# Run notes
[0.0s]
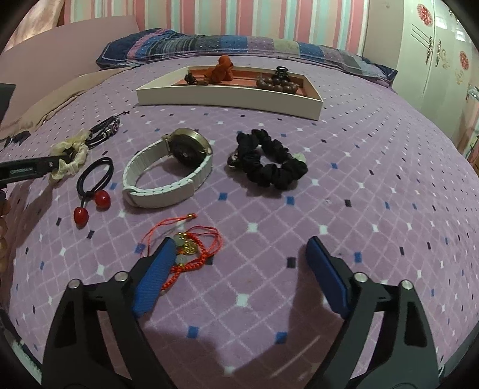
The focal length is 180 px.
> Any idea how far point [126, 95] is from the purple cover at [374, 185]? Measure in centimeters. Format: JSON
{"value_cm": 54.1}
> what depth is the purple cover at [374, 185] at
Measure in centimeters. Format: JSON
{"value_cm": 16.0}
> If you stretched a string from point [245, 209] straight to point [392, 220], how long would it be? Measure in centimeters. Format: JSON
{"value_cm": 14.1}
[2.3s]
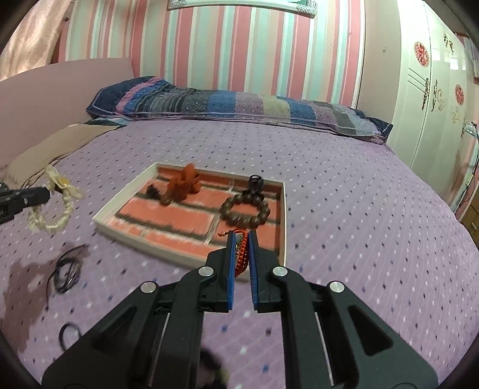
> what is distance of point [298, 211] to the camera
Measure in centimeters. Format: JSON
{"value_cm": 38.4}
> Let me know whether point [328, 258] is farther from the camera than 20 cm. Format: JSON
{"value": true}
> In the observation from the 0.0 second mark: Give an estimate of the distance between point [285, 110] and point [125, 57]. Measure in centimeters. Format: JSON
{"value_cm": 137.5}
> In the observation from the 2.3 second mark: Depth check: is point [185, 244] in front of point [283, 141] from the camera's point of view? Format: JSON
{"value": true}
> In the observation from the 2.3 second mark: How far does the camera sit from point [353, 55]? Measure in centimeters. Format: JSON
{"value_cm": 115.1}
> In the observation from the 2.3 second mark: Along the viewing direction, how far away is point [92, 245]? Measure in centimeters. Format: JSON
{"value_cm": 24.2}
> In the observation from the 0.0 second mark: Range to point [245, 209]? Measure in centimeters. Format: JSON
{"value_cm": 13.8}
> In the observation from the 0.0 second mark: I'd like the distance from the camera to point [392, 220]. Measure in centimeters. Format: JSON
{"value_cm": 12.9}
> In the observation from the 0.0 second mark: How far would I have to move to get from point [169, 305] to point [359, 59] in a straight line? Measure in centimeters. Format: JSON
{"value_cm": 182.1}
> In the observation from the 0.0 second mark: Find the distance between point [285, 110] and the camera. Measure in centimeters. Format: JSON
{"value_cm": 26.2}
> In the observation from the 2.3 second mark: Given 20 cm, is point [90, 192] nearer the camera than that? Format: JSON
{"value": false}
